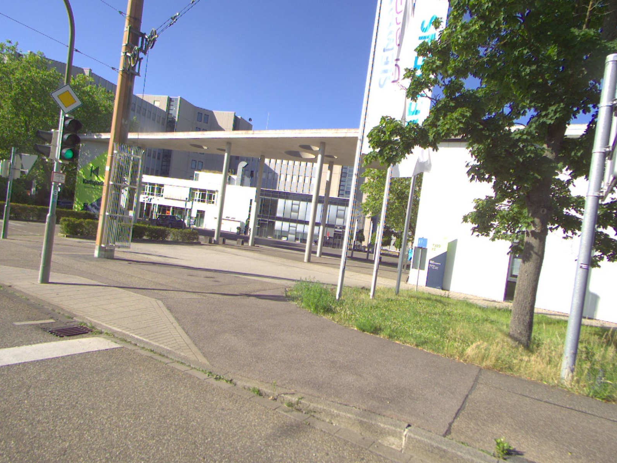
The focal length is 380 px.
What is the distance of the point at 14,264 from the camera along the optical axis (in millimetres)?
9313

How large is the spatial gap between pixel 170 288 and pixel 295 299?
2859 millimetres

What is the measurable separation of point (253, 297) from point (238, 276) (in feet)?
12.7

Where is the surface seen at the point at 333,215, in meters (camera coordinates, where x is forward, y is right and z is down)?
(61.61, 4.05, -2.40)

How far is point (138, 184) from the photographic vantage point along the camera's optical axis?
472 inches

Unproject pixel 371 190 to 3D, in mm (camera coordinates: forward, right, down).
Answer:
(37947, 6299, -3932)

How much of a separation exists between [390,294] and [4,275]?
1108cm

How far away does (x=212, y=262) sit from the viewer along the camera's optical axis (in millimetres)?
16707

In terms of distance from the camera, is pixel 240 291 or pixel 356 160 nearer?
pixel 240 291

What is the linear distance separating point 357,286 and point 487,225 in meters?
5.57

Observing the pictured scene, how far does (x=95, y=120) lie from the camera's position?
1577 inches

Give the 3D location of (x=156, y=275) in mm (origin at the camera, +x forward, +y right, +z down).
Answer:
(10146, -4047, 1130)

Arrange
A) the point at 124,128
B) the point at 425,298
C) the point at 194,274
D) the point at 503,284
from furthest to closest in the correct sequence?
the point at 503,284
the point at 425,298
the point at 124,128
the point at 194,274

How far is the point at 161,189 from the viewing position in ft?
233

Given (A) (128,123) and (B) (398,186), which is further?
(B) (398,186)

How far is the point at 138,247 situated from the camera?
19205 millimetres

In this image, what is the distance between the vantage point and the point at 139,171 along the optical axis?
39.3 ft

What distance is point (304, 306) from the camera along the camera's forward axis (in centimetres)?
785

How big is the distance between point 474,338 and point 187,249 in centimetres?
1896

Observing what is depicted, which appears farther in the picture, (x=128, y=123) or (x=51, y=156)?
(x=51, y=156)

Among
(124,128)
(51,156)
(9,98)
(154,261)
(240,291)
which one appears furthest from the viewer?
(51,156)

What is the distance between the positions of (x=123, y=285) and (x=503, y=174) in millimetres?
8401

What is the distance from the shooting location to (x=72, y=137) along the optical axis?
7453 mm
